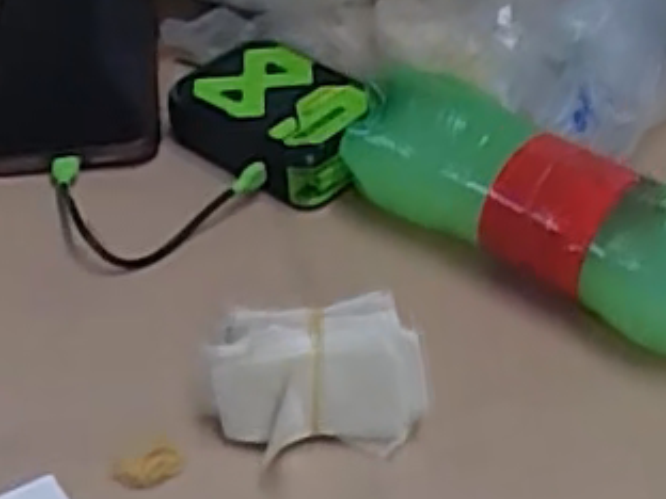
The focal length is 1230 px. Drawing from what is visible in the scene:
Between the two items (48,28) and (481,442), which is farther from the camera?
(48,28)

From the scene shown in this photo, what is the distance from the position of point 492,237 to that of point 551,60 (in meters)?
0.093

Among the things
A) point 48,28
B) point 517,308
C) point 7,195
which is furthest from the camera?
point 48,28

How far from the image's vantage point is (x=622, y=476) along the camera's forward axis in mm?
402

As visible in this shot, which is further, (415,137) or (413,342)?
(415,137)

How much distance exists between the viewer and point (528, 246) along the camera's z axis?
459 mm

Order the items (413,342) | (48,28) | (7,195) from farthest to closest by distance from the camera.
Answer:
(48,28), (7,195), (413,342)

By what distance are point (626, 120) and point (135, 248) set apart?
0.689 feet

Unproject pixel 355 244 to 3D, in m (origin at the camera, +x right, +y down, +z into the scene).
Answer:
(0.009, -0.002, 0.491)

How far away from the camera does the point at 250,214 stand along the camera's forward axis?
509mm

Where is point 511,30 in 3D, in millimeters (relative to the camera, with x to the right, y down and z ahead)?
(74, -91, 505)

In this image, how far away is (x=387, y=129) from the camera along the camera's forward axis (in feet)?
1.625

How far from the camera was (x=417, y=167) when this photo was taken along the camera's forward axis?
1.602 feet

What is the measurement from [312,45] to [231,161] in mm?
85

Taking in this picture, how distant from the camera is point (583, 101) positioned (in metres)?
0.513

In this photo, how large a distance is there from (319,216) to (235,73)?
0.077 m

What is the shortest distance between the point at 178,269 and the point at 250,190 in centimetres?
4.8

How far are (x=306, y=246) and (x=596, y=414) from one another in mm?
139

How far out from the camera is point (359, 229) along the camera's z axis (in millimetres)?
497

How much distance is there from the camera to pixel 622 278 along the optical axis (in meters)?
0.436

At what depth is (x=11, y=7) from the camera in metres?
0.640

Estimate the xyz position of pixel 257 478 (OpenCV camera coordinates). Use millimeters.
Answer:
(-24, 74, 406)
